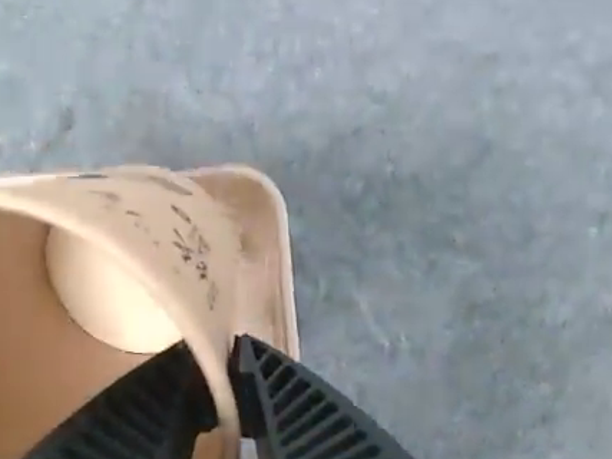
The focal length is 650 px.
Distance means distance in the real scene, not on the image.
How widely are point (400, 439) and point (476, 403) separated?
0.143ft

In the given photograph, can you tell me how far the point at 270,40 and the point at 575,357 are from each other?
244 mm

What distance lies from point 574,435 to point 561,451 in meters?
0.011

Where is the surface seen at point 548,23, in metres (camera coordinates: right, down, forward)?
(0.147, -0.125, 0.414)

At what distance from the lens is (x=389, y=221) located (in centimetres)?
36.3

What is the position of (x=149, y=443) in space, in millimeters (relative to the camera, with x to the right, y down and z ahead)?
(-24, 32, 97)

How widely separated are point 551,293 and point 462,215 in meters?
0.061

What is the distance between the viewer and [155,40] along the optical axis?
38.2 cm

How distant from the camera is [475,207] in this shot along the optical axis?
1.215 feet

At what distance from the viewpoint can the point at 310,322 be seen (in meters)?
0.342

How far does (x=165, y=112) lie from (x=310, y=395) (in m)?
0.289

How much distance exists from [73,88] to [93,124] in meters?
0.026

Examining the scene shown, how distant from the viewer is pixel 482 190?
374mm

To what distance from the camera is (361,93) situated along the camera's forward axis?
1.266 ft

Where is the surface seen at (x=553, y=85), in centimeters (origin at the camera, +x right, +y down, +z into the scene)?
(14.6, -8.5, 40.1)

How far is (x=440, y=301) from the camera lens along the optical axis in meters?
0.352

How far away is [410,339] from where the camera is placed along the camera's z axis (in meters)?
0.345

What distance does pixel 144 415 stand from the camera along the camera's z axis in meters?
0.102
